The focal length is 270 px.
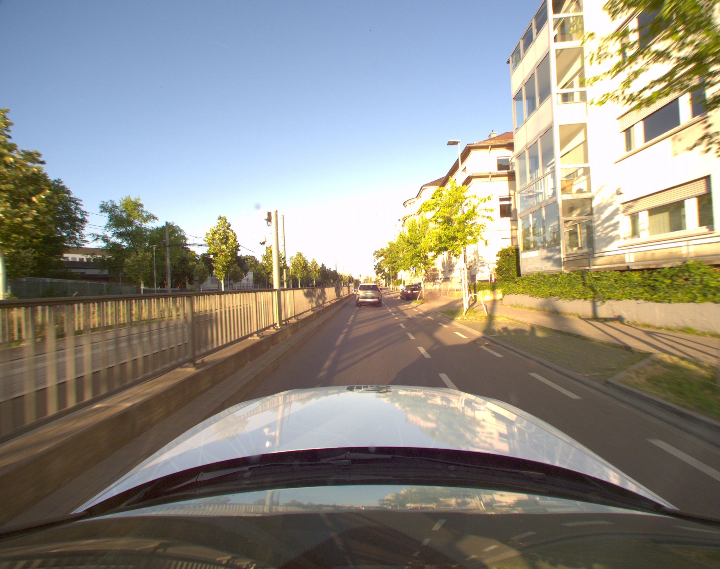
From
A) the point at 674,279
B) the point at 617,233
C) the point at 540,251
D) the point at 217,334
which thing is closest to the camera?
the point at 217,334

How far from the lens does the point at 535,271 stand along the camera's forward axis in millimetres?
12521

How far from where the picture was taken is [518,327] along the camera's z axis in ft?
27.3

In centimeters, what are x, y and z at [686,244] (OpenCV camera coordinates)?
(915, -108, 766)

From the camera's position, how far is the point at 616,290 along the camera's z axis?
7.78 metres

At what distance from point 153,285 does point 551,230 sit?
76.8m

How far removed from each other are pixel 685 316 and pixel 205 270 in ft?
142

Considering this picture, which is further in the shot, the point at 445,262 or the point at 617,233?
the point at 445,262

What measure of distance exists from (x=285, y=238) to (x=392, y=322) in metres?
24.1

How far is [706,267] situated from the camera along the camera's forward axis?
6.15 metres

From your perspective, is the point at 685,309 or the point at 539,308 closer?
the point at 685,309

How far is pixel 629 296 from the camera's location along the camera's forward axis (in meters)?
7.28

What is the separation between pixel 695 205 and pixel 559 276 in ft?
13.0

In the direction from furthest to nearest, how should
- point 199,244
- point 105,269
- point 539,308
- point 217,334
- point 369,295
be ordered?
point 105,269 > point 199,244 > point 369,295 > point 539,308 > point 217,334

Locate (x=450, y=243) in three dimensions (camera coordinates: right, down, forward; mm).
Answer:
(3814, -1751, 12072)

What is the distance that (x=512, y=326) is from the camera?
8688 mm

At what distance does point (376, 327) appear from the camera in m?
9.61

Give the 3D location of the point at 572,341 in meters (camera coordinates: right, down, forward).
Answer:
(4.83, 1.34, 6.27)

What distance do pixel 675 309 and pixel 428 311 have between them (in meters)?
9.41

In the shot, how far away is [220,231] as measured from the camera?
692 inches

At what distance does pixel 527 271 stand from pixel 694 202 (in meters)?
6.01

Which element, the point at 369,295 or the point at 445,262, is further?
the point at 445,262

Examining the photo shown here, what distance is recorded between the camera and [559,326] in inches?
305
